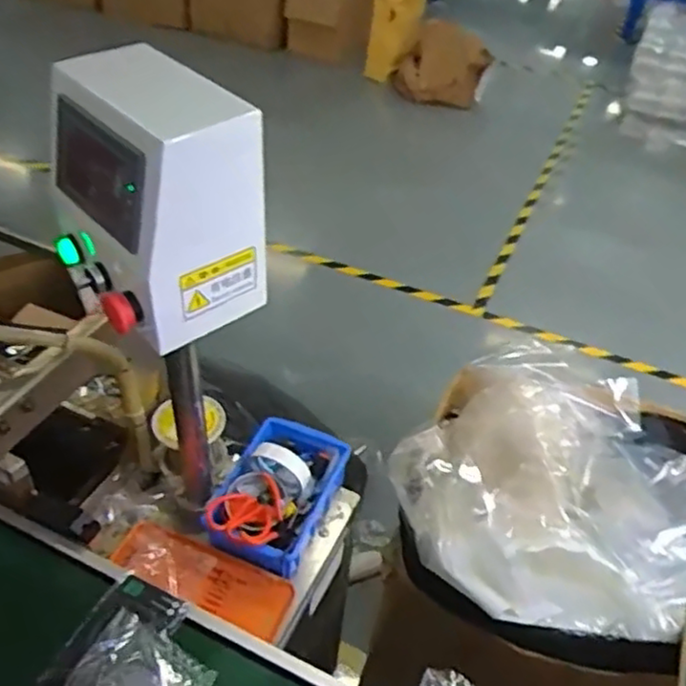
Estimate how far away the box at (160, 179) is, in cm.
63.1
